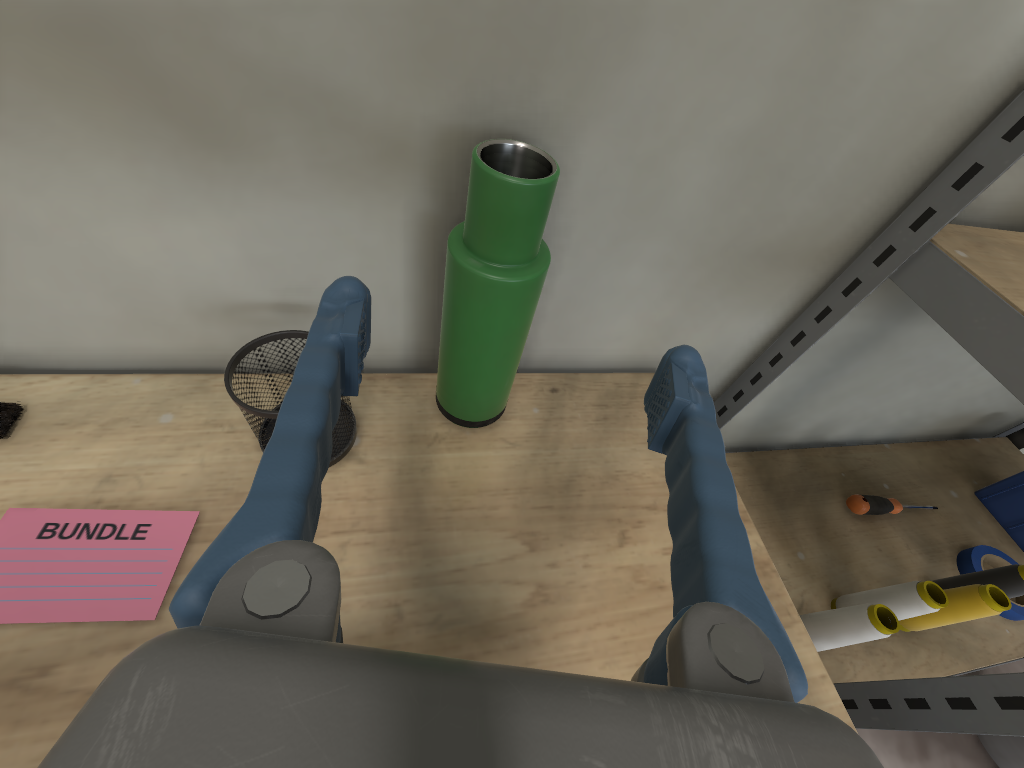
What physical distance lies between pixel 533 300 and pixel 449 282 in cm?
6.3

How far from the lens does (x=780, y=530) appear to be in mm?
692

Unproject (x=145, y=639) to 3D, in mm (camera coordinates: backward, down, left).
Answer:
(-279, 172, 247)

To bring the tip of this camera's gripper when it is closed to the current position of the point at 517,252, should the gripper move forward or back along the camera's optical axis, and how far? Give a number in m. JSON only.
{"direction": "forward", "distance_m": 0.098}

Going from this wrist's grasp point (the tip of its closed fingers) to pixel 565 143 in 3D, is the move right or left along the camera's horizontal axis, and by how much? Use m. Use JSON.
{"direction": "right", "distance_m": 0.036}

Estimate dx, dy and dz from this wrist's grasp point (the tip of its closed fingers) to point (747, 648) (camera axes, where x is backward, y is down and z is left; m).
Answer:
(0.105, 0.062, -0.038)

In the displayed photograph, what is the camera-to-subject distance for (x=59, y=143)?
0.246 m

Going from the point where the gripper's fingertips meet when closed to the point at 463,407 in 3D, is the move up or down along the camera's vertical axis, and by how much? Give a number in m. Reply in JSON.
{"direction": "down", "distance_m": 0.039}

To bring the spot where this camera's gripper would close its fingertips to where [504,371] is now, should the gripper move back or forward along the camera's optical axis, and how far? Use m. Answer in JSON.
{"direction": "forward", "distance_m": 0.186}

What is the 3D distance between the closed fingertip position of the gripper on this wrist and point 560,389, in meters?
0.310

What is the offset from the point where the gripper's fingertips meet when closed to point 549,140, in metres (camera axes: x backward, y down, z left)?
(-0.111, -0.153, -0.024)

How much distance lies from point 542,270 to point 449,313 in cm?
8.0

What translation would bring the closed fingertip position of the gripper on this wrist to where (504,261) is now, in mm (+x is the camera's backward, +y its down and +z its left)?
(-102, -66, 7)

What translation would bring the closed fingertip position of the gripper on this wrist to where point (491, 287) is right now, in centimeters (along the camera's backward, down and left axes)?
(-10.6, -4.9, 1.6)

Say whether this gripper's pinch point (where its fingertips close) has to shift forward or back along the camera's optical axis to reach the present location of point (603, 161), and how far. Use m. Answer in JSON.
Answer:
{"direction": "forward", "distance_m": 0.129}

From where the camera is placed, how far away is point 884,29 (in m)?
0.264

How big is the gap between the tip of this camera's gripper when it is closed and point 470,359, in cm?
17.0

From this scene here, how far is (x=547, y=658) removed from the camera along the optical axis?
12.41 inches

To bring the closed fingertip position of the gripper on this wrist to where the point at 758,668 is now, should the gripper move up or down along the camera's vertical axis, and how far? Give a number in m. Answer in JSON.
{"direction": "down", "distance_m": 0.064}

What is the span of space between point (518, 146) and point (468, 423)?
0.248m
